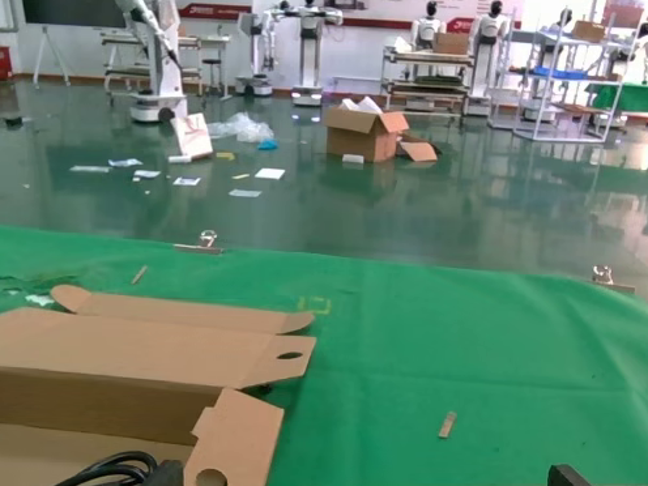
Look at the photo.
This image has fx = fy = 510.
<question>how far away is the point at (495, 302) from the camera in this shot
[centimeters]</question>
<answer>64.3 cm</answer>
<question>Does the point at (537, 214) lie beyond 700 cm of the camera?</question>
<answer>no</answer>
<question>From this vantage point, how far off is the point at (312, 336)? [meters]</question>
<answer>0.558 m</answer>
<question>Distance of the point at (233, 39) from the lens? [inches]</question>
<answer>226.4 in</answer>
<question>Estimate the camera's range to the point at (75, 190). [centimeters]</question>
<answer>320.8 cm</answer>
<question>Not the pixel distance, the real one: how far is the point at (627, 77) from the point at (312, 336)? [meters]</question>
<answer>5.543 m</answer>
